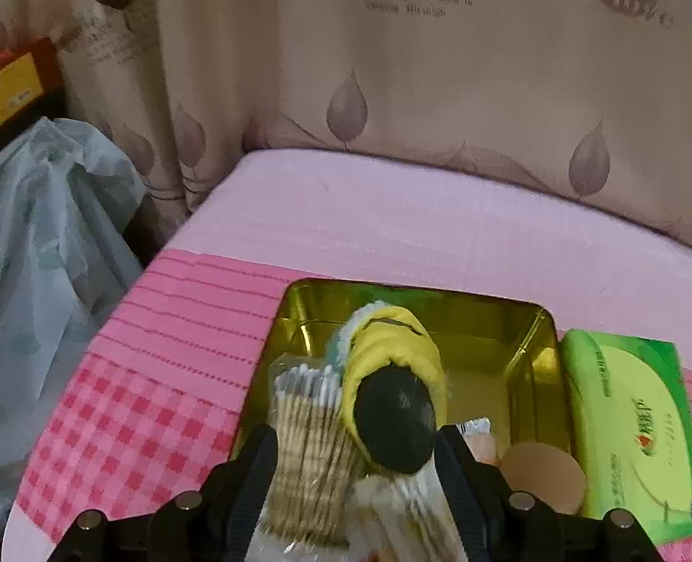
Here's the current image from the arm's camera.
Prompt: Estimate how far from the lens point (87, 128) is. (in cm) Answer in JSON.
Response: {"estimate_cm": 52.5}

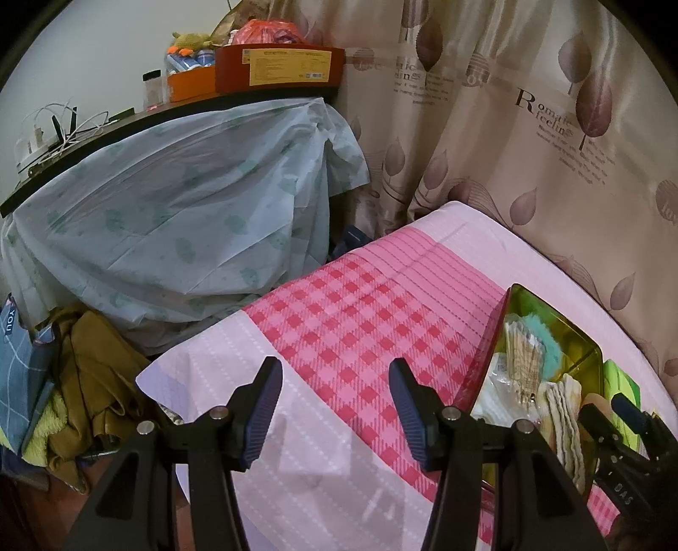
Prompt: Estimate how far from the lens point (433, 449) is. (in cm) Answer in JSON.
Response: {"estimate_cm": 6.4}

